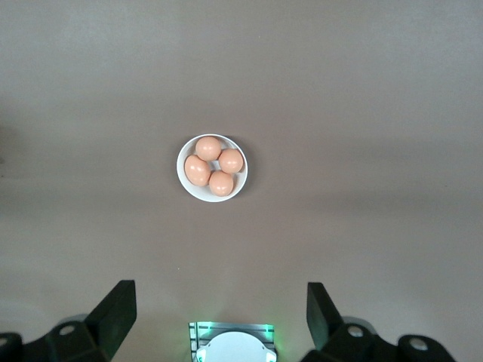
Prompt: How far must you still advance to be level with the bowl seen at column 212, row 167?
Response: 14.3 in more.

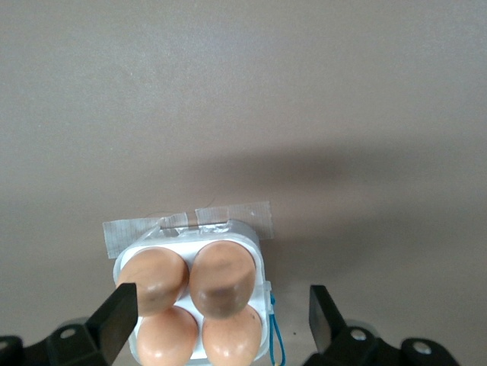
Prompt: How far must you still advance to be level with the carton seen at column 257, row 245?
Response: 2.3 in more.

